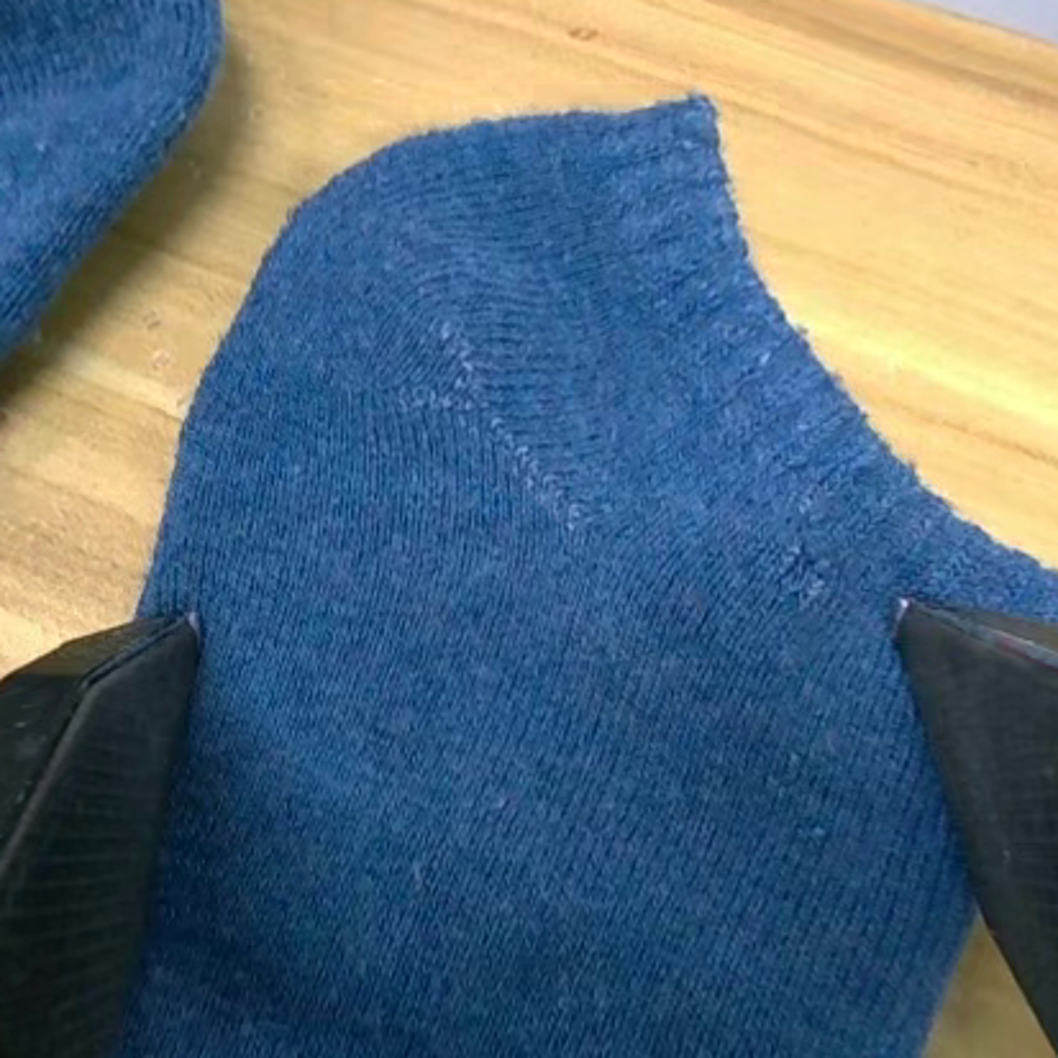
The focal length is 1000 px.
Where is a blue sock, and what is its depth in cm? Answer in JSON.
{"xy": [562, 849], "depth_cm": 9.3}
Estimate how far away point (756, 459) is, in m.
0.112
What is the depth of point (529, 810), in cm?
9.4
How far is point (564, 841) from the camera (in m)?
0.093
